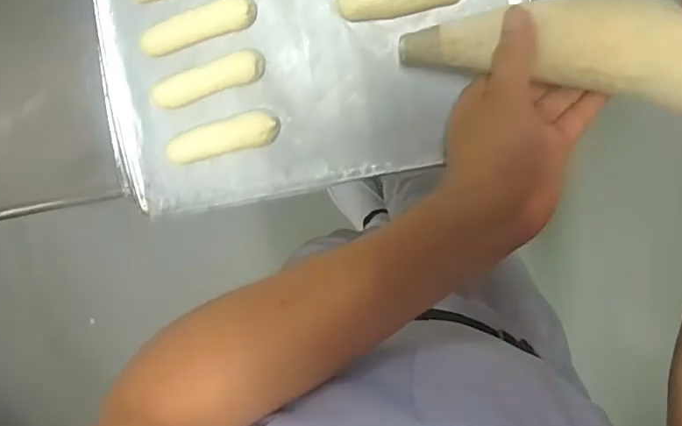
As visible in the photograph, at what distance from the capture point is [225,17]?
36.4 cm

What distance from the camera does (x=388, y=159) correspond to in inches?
15.44

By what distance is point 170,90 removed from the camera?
0.382 metres

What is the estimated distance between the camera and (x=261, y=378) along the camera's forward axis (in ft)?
0.965

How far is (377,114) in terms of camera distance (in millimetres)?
386

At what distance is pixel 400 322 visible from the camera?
312mm

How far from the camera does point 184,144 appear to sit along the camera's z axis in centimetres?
40.3

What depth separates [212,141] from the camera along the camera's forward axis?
0.397 m
